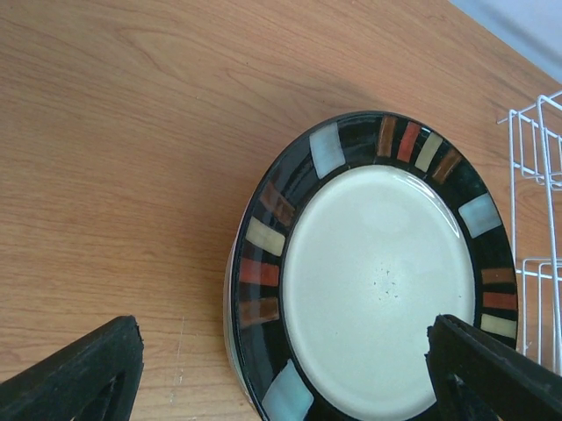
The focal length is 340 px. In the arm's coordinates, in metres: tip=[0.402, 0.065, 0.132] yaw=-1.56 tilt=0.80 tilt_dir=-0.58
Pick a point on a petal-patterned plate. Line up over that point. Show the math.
Petal-patterned plate: pixel (371, 232)
Spot straight below the gripper: (180, 309)
Error right in the image ≈ 0.111 m
Error up in the image ≈ 0.047 m
Image right, in the arm's axes = (cos(yaw), sin(yaw)) = (cos(-1.56), sin(-1.56)) = (0.011, -1.000)
Image up, in the arm's axes = (-sin(yaw), cos(yaw)) = (1.000, 0.011)
Move = error right * image right + error up * image up = 0.111 * (0.011, -1.000) + 0.047 * (1.000, 0.011) = (0.048, -0.110) m
New position = tip + move = (0.402, 0.065) + (0.048, -0.110) = (0.450, -0.045) m
Distance to move = sqrt(0.048^2 + (-0.110)^2) = 0.120 m
Lined up before the move (within 0.02 m)? 0.120 >= 0.02, so no
